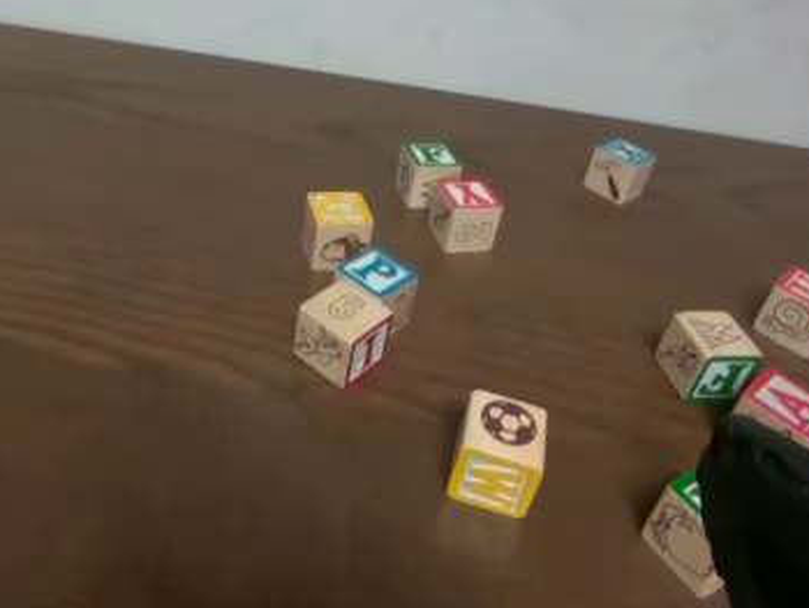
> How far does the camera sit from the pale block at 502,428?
~27.9 cm.
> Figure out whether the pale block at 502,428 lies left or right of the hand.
Right.
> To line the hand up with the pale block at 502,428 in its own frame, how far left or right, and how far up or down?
6.4 cm to the right, then 12.9 cm down.
